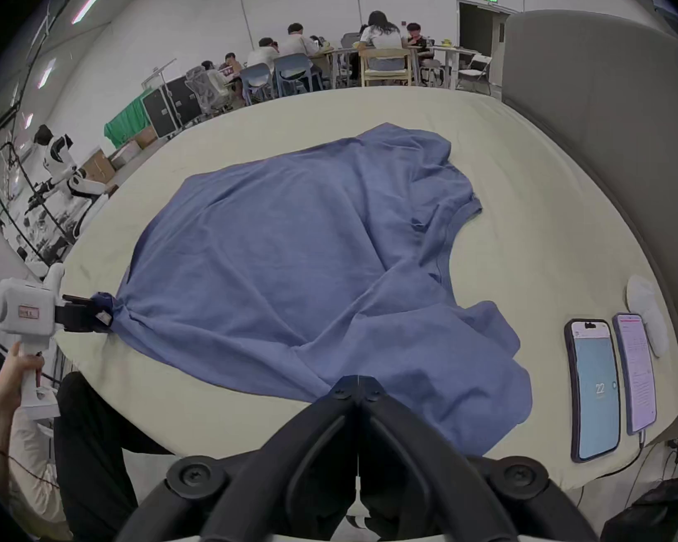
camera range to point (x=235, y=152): 60.7 centimetres
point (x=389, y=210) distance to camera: 31.4 centimetres
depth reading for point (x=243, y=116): 99.4 centimetres
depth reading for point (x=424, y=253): 26.5 centimetres
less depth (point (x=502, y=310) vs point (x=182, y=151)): Point (x=502, y=310)
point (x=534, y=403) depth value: 14.9 centimetres
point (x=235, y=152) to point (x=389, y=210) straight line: 55.0 centimetres
